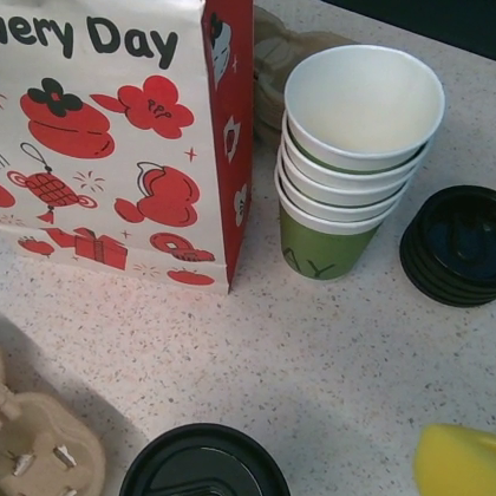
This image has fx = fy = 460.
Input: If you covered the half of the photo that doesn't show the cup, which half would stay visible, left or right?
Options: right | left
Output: right
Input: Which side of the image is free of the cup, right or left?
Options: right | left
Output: left
